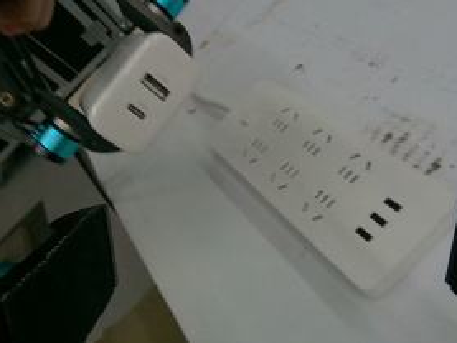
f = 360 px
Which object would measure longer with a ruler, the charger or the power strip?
The power strip
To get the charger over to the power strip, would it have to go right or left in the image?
Right
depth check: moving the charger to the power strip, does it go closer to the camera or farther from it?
Farther
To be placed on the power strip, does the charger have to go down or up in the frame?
Down
